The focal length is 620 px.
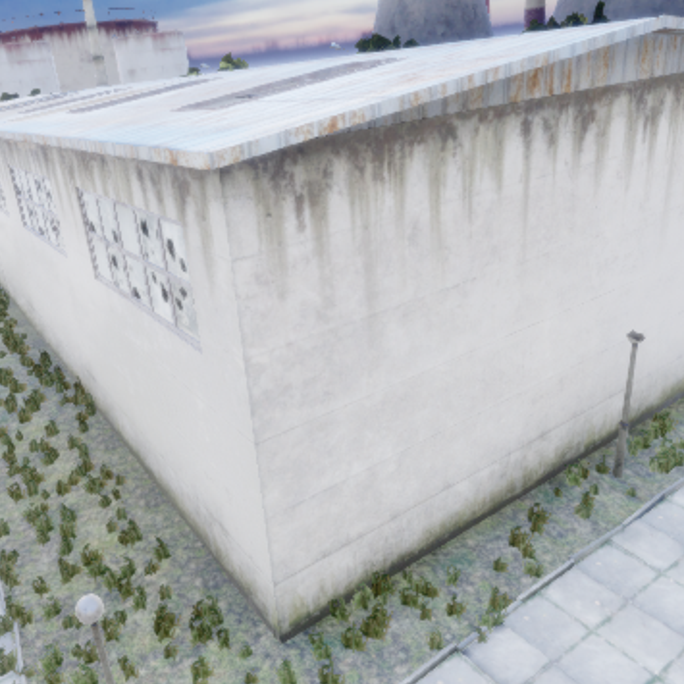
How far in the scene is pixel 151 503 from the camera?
45.4 ft

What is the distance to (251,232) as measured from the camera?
773 cm

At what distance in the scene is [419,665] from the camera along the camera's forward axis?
1011 cm

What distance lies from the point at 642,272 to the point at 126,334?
11109mm

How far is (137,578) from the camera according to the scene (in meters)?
11.8

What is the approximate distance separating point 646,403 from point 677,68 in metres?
7.63

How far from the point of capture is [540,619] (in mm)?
10918

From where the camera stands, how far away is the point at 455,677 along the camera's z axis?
994 cm

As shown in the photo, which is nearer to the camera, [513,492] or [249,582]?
[249,582]

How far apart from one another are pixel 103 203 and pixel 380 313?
1289 inches

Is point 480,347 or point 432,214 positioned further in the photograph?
point 480,347

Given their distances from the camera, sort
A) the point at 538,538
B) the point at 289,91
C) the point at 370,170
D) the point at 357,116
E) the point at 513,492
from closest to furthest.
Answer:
the point at 357,116
the point at 370,170
the point at 289,91
the point at 538,538
the point at 513,492

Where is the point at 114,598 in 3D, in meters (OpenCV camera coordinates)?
(-4.33, 4.83, 11.34)

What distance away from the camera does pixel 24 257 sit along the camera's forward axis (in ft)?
69.0

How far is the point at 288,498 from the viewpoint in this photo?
9522mm

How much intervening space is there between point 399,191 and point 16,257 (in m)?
19.1

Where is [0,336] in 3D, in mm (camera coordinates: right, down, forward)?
(-14021, -248, 23703)

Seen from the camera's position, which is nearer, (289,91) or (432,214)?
(432,214)

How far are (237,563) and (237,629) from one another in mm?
1062

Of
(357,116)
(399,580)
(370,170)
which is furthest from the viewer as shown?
(399,580)

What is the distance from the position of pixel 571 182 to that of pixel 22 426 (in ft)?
50.9

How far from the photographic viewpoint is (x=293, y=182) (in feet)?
25.9

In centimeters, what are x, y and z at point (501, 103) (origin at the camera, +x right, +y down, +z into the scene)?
(242, -372, 985)
